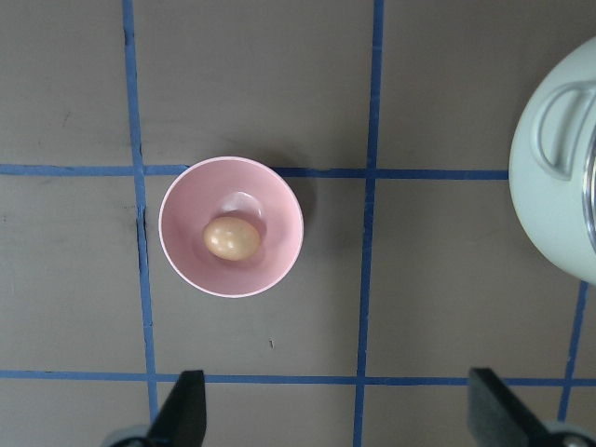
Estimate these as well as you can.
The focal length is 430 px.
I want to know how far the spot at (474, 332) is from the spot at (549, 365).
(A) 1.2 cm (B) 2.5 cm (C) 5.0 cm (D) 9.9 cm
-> D
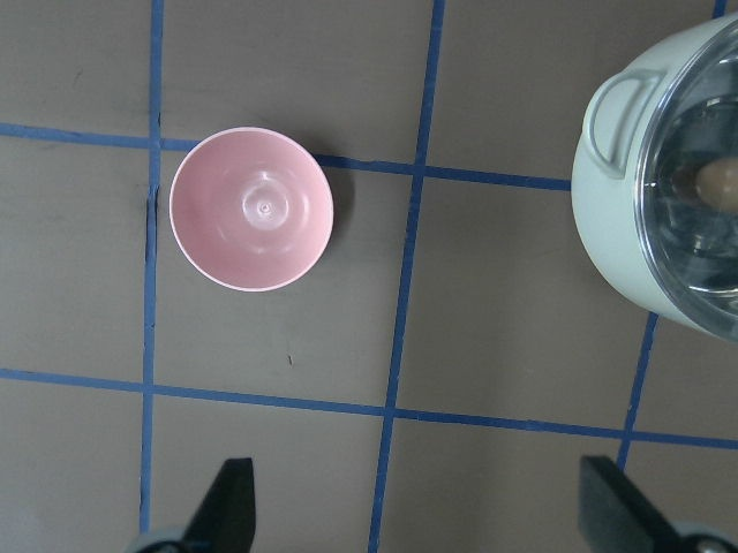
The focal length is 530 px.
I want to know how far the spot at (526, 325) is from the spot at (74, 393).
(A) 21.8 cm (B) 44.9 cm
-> B
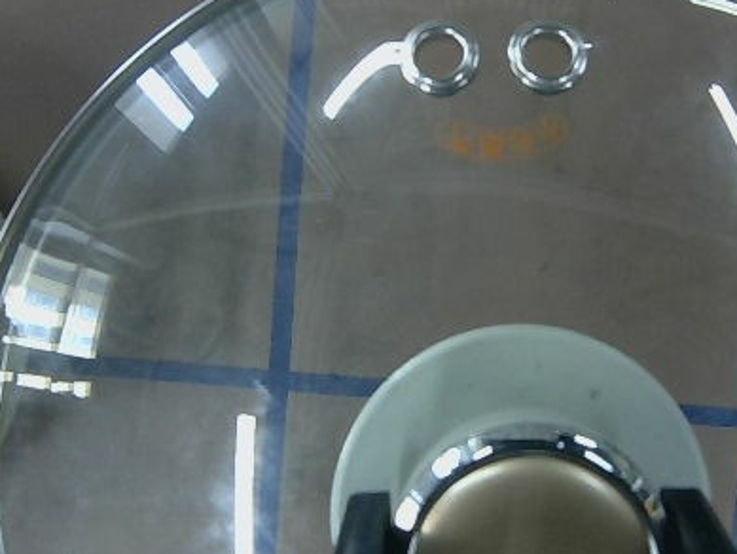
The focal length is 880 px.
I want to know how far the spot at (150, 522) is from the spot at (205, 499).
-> 1.8 cm
